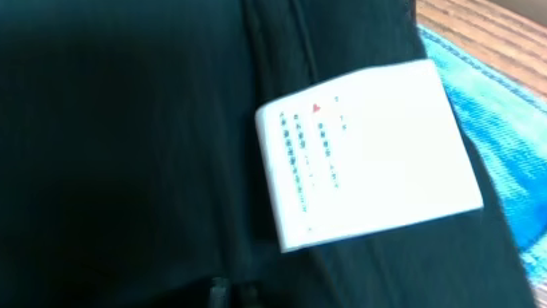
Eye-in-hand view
What depth would a depth sensor at the camera report for the spot at (x=26, y=127) in millimeters?
168
What depth would a depth sensor at the camera report for the spot at (x=62, y=173) in millimeters?
166
What depth would a depth sensor at the camera report for the spot at (x=43, y=307) in millimeters?
159
What depth would a depth sensor at the camera report for the spot at (x=75, y=300) in millimeters?
159
What depth would a depth sensor at the camera report for the spot at (x=115, y=228) in millimeters?
162
